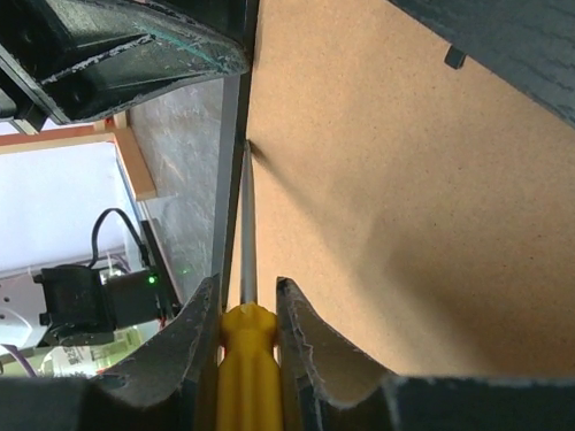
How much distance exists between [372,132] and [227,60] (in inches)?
2.97

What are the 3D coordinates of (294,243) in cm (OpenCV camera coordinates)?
(0.3, 1.1, 19.7)

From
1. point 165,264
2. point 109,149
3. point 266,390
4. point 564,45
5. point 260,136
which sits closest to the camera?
point 564,45

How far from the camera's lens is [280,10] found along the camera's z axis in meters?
0.170

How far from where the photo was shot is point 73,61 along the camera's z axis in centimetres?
18.4

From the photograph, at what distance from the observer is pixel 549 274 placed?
0.304 ft

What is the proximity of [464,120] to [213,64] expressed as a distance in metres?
0.110

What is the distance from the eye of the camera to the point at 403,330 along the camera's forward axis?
0.138 metres

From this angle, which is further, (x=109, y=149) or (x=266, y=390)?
(x=109, y=149)

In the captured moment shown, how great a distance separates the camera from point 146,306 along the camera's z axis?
1.837 ft

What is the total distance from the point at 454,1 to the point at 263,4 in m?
0.097

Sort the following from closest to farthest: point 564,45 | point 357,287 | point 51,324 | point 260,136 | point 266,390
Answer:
point 564,45, point 266,390, point 357,287, point 260,136, point 51,324

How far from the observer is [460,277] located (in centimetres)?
11.4

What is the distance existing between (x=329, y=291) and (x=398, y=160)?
0.065 meters

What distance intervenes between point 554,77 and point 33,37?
17.3cm

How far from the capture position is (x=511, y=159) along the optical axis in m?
0.096

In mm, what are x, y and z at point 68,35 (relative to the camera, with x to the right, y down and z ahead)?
(-81, -67, 180)

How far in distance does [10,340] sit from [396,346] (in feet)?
1.516

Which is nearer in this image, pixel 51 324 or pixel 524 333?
pixel 524 333

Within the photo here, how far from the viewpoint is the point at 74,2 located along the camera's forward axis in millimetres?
167

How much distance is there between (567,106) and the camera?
0.082m

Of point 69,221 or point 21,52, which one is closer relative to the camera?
point 21,52

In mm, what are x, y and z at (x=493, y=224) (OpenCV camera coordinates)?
(41, 2, 102)
